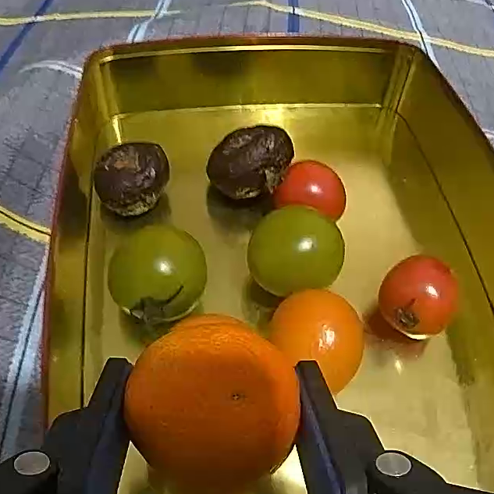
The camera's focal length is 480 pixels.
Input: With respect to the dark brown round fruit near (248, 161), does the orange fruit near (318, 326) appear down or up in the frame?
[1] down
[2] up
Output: [1]
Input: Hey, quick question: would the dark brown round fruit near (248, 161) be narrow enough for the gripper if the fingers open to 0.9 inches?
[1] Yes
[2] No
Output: [2]
